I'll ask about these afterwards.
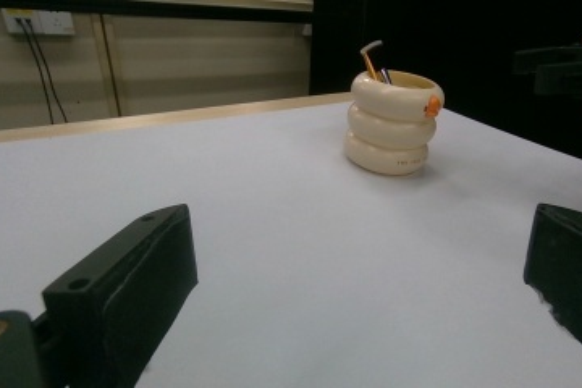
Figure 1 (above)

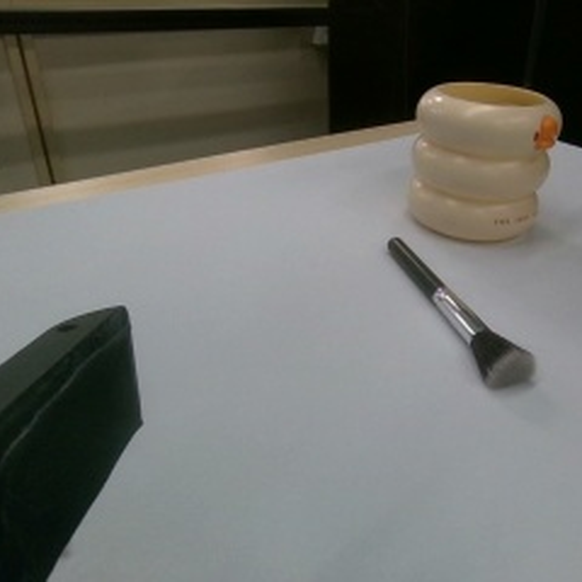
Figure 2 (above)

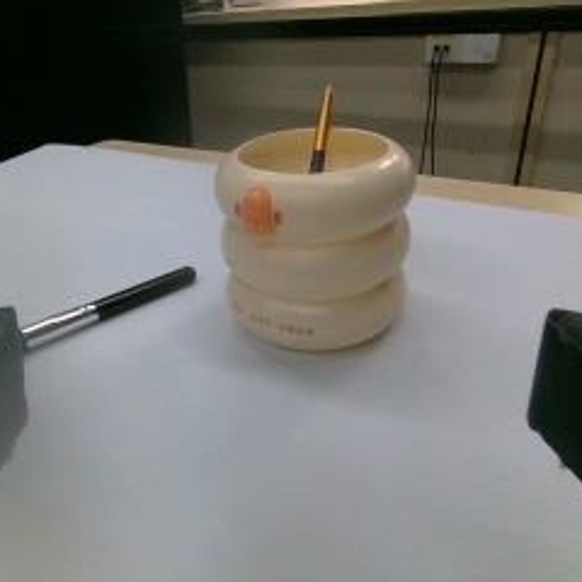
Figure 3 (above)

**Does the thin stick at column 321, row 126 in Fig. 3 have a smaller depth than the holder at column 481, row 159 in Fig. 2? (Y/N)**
Y.

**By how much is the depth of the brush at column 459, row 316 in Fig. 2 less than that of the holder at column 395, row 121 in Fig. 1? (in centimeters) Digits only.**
7.4

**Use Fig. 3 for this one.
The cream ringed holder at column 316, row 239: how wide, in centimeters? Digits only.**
9.6

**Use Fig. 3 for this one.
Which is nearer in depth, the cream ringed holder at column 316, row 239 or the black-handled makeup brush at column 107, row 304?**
cream ringed holder

